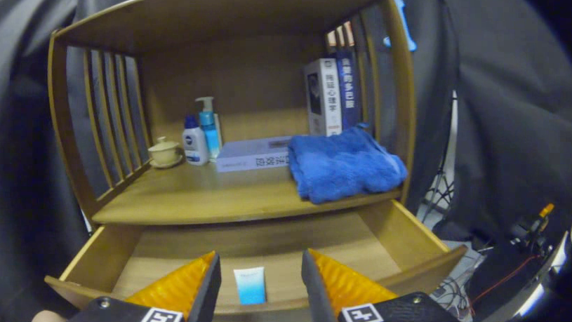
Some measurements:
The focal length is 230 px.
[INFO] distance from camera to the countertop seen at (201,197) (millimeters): 374
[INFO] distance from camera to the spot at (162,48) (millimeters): 499
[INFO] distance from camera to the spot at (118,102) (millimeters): 414
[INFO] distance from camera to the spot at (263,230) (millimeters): 441
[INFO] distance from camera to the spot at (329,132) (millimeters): 488
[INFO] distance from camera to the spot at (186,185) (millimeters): 427
